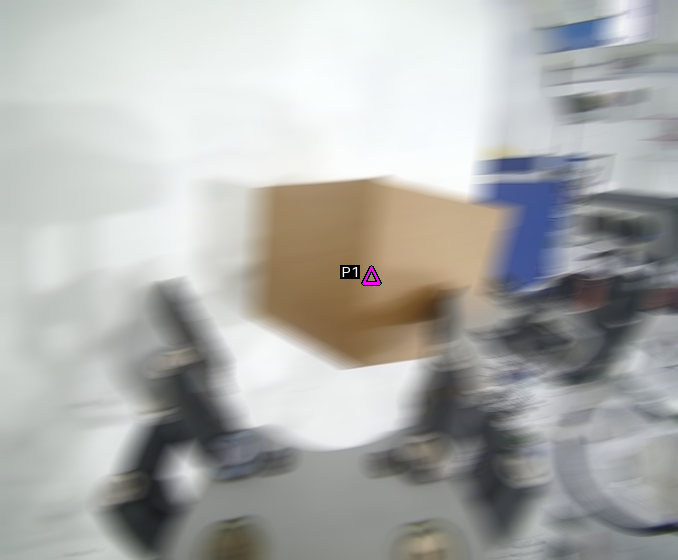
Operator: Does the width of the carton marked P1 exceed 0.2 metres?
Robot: no
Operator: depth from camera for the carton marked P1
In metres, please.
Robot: 0.103 metres
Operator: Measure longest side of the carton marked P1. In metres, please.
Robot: 0.136 metres
